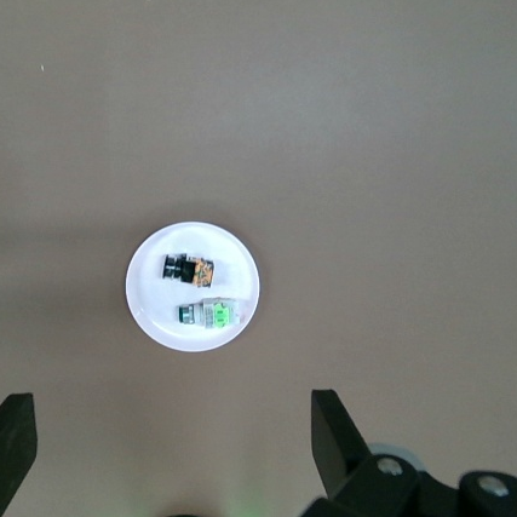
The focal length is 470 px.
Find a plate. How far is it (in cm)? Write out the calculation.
Location: (154, 297)
Edges: (126, 286), (259, 286)
Apparent size = 259 - 126 = 133 px
True size ≈ 18.5 cm
Distance = focal length × true size / apparent size = 470 × 18.5 / 133 = 65.4 cm
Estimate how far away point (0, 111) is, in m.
0.63
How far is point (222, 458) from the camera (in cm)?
70.7
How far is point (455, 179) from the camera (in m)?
0.64
